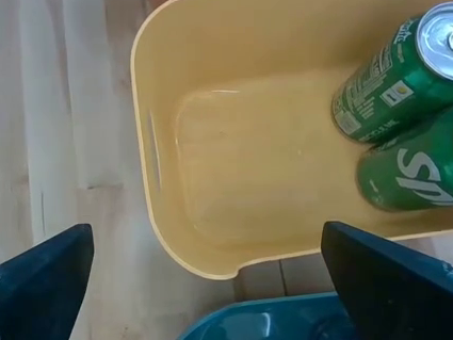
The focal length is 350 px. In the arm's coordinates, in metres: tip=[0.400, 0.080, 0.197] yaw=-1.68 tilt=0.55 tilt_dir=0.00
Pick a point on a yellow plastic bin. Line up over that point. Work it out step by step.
Yellow plastic bin: pixel (271, 174)
Spot straight below the gripper: (208, 244)
Gap right in the picture: about 0.058 m
Gap up in the picture: about 0.064 m
Picture right, in the arm's axes = (cos(yaw), sin(yaw)) = (cos(-1.68), sin(-1.68)) = (-0.109, -0.994)
Picture up, in the arm's axes = (-sin(yaw), cos(yaw)) = (0.994, -0.109)
Move = gap right * picture right + gap up * picture up = 0.058 * (-0.109, -0.994) + 0.064 * (0.994, -0.109) = (0.057, -0.065) m
Target = tip + move = (0.400, 0.080) + (0.057, -0.065) = (0.457, 0.015) m
Distance to move = sqrt(0.057^2 + (-0.065)^2) = 0.086 m
Lined up already (within 0.02 m)? 0.086 >= 0.02, so no
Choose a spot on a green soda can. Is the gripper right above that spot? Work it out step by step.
Green soda can: pixel (425, 168)
Spot straight below the gripper: (208, 244)
Gap right in the picture: about 0.141 m
Gap up in the picture: about 0.048 m
Picture right, in the arm's axes = (cos(yaw), sin(yaw)) = (cos(-1.68), sin(-1.68)) = (-0.109, -0.994)
Picture up, in the arm's axes = (-sin(yaw), cos(yaw)) = (0.994, -0.109)
Move = gap right * picture right + gap up * picture up = 0.141 * (-0.109, -0.994) + 0.048 * (0.994, -0.109) = (0.032, -0.145) m
Target = tip + move = (0.400, 0.080) + (0.032, -0.145) = (0.432, -0.065) m
Distance to move = sqrt(0.032^2 + (-0.145)^2) = 0.148 m
Lined up (within 0.02 m)? 0.148 >= 0.02, so no
